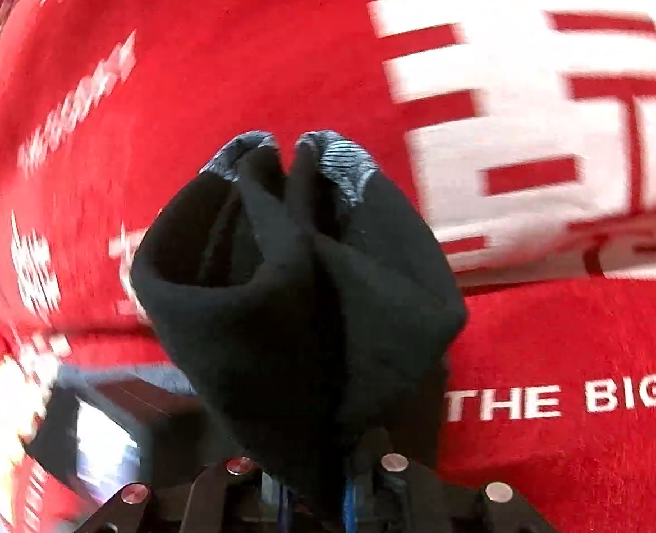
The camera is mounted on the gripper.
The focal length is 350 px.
Q1. blanket visible?
A1. yep

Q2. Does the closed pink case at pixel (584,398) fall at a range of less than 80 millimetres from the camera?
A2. I don't see any closed pink case in this image.

Q3. Depth estimate for pixel (601,418), please.
A3. 174 millimetres

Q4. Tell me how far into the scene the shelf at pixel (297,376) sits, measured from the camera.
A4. This image doesn't seem to have a shelf in it.

Q5. How far into the scene is pixel (48,183), counting from the camera?
A5. 346 millimetres

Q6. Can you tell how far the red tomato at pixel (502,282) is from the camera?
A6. I can't answer that: there isn't a red tomato in the photo.

